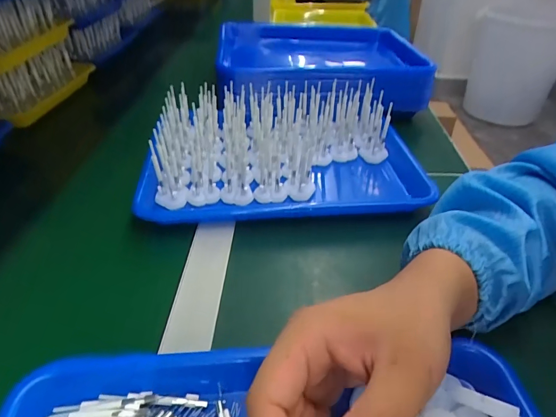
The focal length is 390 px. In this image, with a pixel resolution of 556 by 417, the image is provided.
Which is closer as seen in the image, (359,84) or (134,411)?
(134,411)

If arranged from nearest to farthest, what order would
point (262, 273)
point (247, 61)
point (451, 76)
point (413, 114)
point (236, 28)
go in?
point (262, 273), point (413, 114), point (236, 28), point (247, 61), point (451, 76)

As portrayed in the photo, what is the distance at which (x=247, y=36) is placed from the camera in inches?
28.91

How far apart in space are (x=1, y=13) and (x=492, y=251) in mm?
700

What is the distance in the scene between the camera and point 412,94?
0.594m

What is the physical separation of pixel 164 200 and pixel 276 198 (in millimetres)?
125

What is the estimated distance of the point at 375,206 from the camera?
415 millimetres

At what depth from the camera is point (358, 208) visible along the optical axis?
415 millimetres

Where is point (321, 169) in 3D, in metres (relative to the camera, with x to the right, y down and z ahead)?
(0.057, -0.051, 0.510)

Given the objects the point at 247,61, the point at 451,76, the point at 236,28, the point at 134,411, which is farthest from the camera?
the point at 451,76

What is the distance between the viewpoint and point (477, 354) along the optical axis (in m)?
0.279

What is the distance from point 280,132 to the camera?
537 mm

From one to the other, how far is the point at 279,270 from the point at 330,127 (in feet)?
0.851

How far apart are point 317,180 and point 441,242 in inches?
9.72

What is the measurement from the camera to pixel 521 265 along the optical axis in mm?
271

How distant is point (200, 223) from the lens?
1.343 feet

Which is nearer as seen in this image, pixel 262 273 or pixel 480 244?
pixel 480 244

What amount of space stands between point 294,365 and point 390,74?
0.485 meters

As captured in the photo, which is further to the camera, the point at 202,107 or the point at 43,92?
the point at 43,92

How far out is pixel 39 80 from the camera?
634mm

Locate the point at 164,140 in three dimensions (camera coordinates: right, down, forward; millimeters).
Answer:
(-133, -80, 454)

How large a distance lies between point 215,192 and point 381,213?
0.190 metres

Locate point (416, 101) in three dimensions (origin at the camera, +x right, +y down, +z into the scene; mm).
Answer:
(216, -167, 605)
